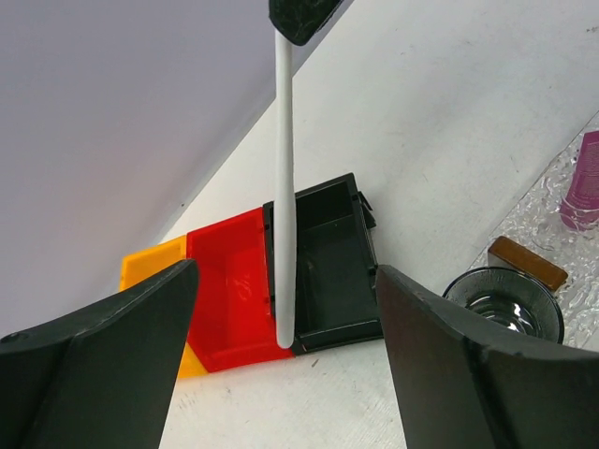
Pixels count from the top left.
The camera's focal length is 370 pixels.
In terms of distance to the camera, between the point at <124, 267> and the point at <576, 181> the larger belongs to the point at <124, 267>.
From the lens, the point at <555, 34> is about 0.464 m away.
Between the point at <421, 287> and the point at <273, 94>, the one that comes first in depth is the point at <421, 287>.
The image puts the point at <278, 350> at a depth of 0.416 m.
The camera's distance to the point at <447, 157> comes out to 0.463 m.
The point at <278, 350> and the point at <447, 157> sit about 0.314 m from each other.
